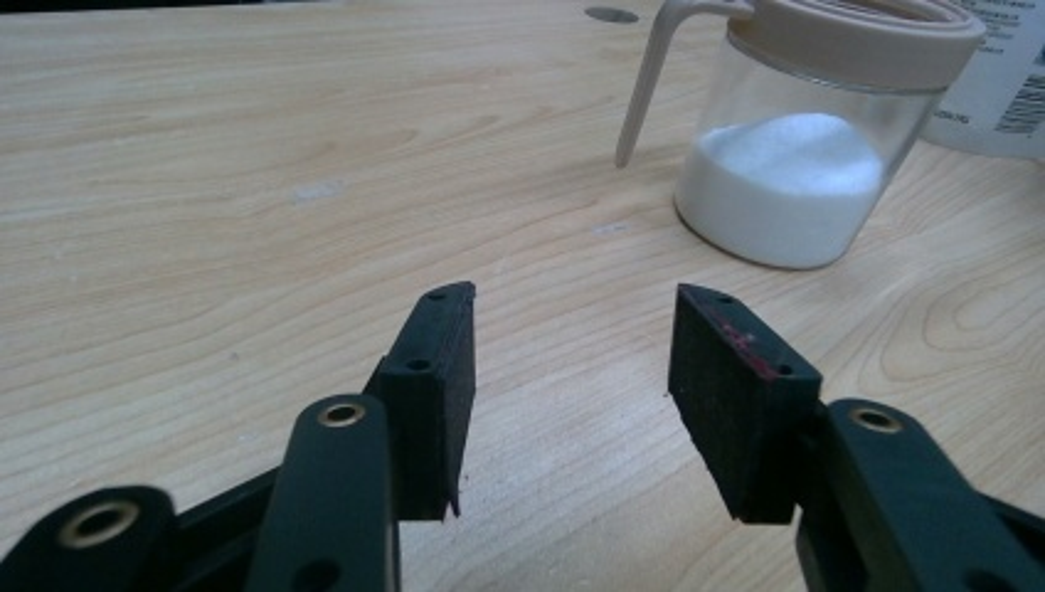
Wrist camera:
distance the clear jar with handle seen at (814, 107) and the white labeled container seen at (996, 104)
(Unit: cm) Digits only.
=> 22.9
